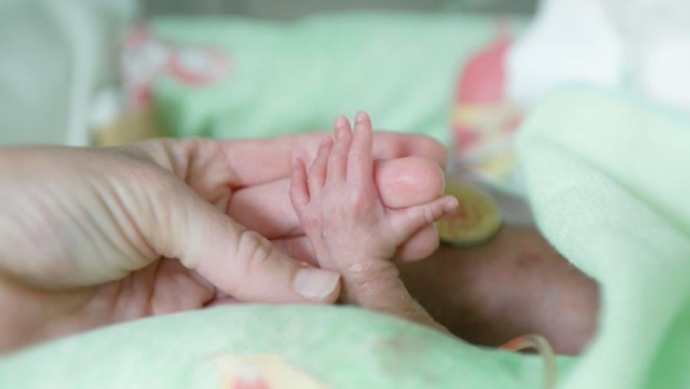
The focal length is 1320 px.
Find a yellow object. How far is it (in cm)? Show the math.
Pixel: (469, 216)
Endpoints: (461, 245), (476, 189)
Size in pixels = sqrt((476 - 461)^2 + (245 - 189)^2) = 58 px
True size: about 2.4 cm
Distance from the camera = focal length * true size / size in pixels = 1320 * 2.4 / 58 = 54.6 cm
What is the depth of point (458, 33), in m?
0.805
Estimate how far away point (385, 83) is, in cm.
78.4
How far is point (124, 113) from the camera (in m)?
0.752
